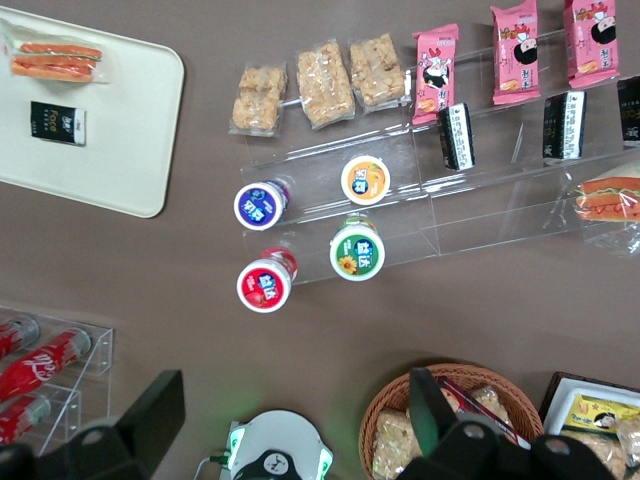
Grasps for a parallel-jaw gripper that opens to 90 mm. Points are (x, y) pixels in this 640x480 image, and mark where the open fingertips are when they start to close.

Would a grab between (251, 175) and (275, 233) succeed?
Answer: No

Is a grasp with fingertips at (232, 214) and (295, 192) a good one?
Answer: Yes

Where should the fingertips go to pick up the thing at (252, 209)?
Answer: [[233, 196], [293, 213]]

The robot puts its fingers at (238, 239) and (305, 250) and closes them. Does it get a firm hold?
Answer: No

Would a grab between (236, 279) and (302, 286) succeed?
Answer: Yes

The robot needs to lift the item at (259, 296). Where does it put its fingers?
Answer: [[240, 259], [296, 298]]

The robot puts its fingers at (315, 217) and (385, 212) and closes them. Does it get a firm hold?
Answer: No

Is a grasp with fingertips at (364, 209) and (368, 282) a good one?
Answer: Yes

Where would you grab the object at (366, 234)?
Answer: [[321, 248], [391, 246]]

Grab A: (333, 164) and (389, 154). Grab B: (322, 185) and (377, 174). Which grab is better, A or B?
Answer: A

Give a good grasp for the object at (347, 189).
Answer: [[333, 176], [395, 180]]

